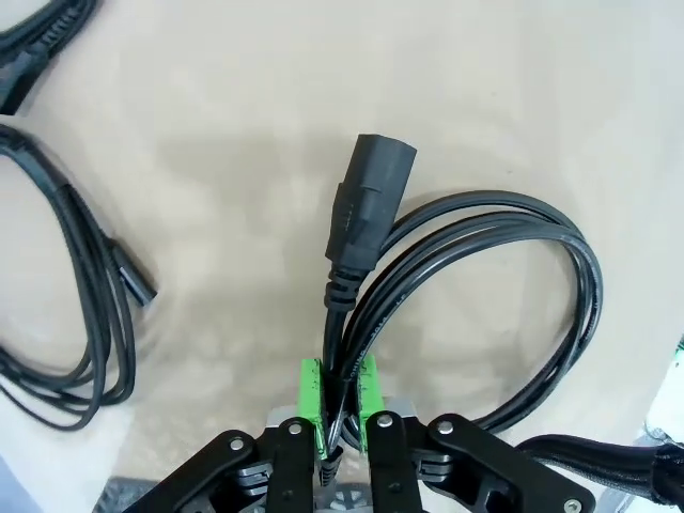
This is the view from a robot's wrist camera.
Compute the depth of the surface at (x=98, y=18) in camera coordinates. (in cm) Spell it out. twelve centimetres
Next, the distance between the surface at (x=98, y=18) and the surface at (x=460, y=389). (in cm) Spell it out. twenty-seven centimetres
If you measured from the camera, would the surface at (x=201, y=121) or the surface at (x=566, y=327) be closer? the surface at (x=201, y=121)
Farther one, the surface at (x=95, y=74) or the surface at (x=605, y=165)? the surface at (x=605, y=165)
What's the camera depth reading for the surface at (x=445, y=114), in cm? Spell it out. fifteen centimetres
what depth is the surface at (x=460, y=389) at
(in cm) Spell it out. twenty-one centimetres
